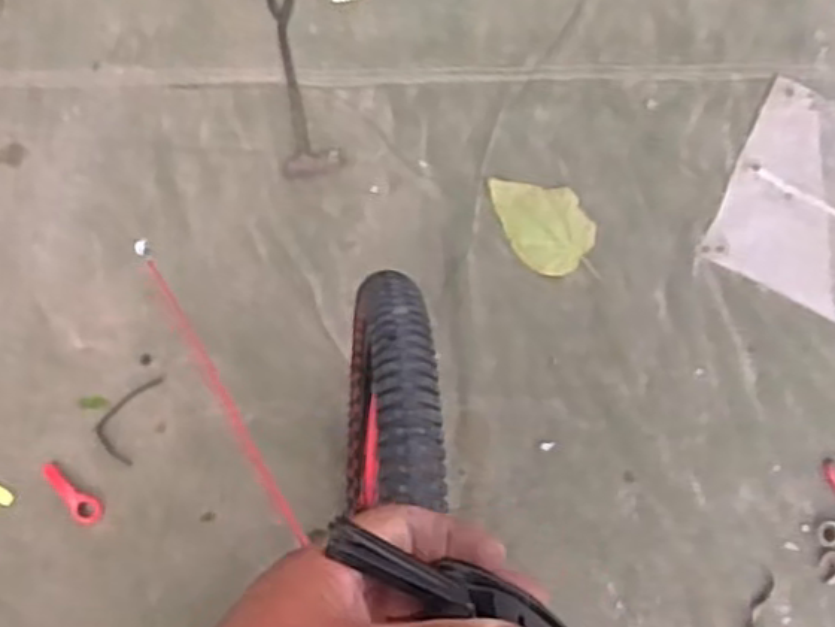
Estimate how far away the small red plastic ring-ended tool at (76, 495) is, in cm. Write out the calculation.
Opposite edges: (41, 470), (101, 520)
Actual size across the line of sight ≈ 9.7 cm
Size in the image = sqrt((101 - 41)^2 + (520 - 470)^2) = 78 px
Focal length ≈ 970 px
Depth = focal length * actual size / size in the image = 970 * 9.7 / 78 = 120.6 cm
